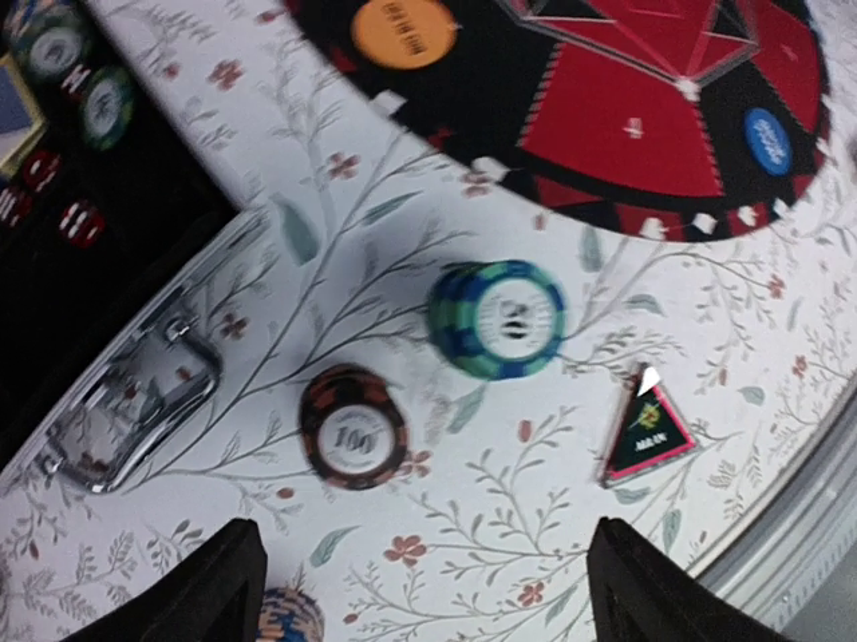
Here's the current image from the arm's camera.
Prompt: How much up-down offset separates the blue round button near (769, 143) from the TCP's approach line in the tool frame, in cm? Answer in JSON. Count up as positive.
Response: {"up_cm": 9.2}

Prompt: Please say if the blue round button near (769, 143) is on the left or right of the tool. Answer in JSON.
Response: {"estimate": "right"}

Prompt: How far is it, along the gripper's heading, from the fingertips to the blue round button near (769, 143), in cm? Answer in JSON.
Response: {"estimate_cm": 20.1}

Prompt: How far is it, along the gripper's heading, from the fingertips to the small red-black triangle near (652, 435), in cm? Answer in JSON.
Response: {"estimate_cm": 10.7}

Prompt: Relative to the gripper, is the small red-black triangle near (652, 435) on the left? Answer in JSON.
Response: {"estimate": false}

